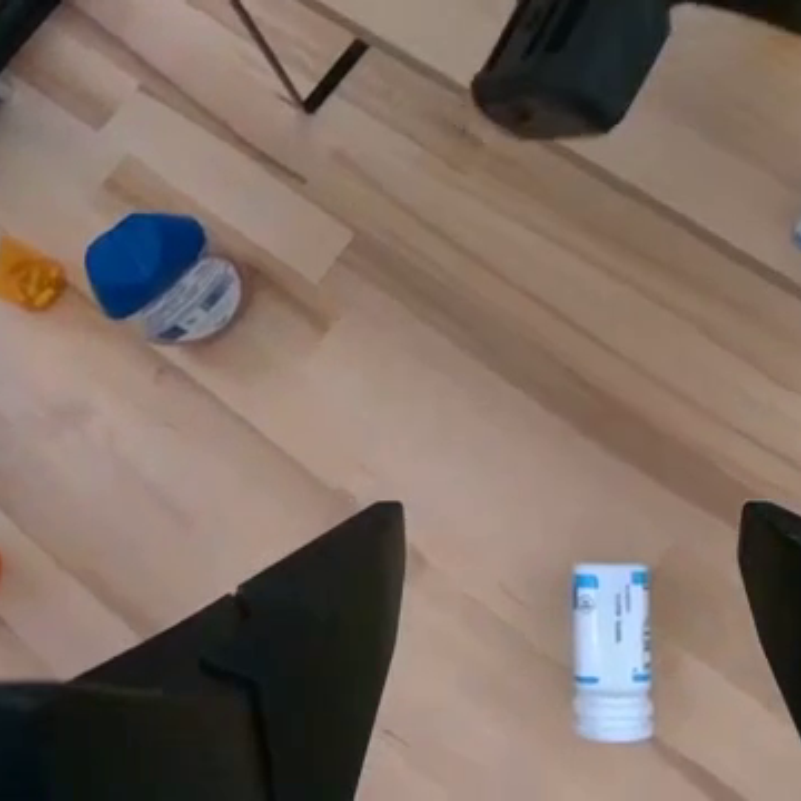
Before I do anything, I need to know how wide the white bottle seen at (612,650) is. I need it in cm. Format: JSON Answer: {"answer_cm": 3.7}
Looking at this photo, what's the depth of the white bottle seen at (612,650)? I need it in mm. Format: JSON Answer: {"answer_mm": 344}
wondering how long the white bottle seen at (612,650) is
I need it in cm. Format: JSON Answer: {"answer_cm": 8.3}
